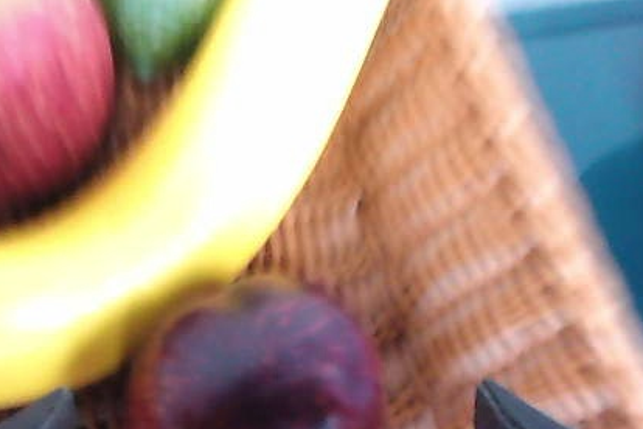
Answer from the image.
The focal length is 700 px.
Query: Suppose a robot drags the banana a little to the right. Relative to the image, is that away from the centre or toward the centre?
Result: toward the centre
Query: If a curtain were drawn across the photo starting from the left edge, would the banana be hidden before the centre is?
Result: yes
